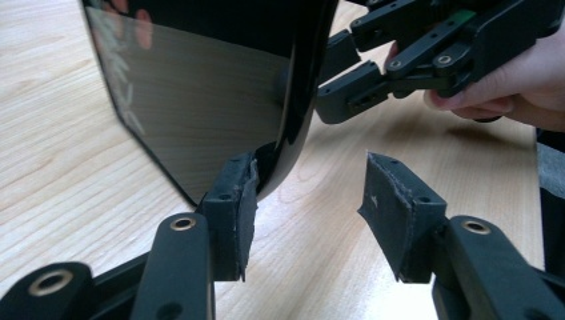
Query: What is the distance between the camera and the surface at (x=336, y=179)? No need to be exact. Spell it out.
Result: nineteen centimetres
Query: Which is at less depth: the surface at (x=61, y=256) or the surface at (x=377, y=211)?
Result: the surface at (x=377, y=211)
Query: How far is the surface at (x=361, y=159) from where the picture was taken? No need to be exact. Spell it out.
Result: twenty centimetres
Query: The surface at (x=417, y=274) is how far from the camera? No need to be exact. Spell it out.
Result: eight centimetres
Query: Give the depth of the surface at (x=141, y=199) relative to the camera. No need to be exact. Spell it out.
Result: sixteen centimetres
